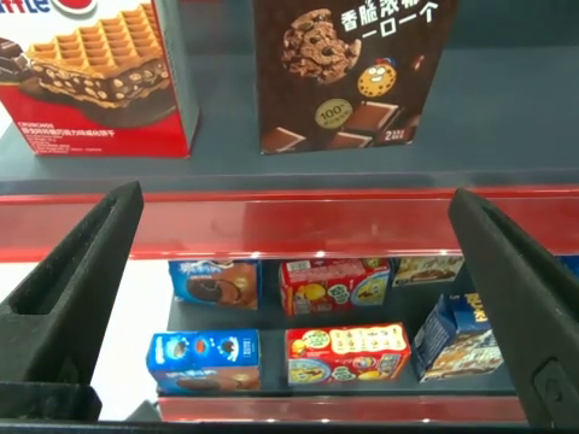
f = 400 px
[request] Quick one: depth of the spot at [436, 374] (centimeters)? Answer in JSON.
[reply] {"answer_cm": 47.9}
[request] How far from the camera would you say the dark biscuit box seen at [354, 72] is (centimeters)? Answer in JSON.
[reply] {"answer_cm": 17.8}
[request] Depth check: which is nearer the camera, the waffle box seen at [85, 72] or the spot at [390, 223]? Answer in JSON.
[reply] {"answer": "waffle box seen at [85, 72]"}
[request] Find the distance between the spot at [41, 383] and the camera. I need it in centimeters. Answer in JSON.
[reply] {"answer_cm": 6.3}
